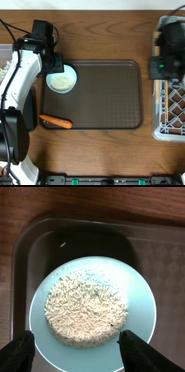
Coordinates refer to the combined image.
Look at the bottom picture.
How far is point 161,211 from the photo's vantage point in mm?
202

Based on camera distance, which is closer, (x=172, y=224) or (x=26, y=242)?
(x=26, y=242)

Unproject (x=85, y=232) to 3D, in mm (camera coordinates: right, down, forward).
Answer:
(-8, -54, 189)

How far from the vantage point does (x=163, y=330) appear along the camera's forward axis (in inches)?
8.94

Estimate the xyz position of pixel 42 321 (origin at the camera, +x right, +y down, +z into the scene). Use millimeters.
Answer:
(-54, 45, 174)

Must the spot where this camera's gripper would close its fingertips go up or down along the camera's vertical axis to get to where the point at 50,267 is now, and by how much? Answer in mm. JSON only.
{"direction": "up", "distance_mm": 48}

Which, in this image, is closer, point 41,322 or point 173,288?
point 41,322

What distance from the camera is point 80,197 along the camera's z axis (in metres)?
0.184

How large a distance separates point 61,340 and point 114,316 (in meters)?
0.068

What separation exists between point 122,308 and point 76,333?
0.062 m

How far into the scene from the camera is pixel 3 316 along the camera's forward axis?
0.628ft

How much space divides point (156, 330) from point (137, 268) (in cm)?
8.8

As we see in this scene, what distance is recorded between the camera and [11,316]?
0.186 meters

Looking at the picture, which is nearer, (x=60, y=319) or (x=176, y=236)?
(x=60, y=319)

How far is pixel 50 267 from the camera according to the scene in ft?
0.622

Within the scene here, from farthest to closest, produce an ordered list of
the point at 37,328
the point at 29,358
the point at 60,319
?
1. the point at 60,319
2. the point at 37,328
3. the point at 29,358

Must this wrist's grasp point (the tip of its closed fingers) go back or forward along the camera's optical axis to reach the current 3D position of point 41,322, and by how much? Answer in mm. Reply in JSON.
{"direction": "forward", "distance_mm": 78}

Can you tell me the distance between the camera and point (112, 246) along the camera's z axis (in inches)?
7.77

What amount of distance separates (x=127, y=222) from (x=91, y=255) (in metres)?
0.055

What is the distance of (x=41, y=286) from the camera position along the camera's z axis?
0.145 m

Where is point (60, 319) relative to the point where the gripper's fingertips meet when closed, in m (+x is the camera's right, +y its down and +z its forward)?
(-0.025, 0.011, 0.091)

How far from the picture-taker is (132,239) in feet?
0.656

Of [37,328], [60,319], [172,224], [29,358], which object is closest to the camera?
[29,358]

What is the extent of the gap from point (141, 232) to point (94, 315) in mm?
111

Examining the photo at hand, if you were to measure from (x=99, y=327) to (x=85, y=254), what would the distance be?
8.7 cm

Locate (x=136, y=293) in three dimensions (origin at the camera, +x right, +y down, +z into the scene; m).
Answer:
(0.047, 0.015, 0.186)

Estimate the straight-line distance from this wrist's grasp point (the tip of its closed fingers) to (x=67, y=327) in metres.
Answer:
0.097
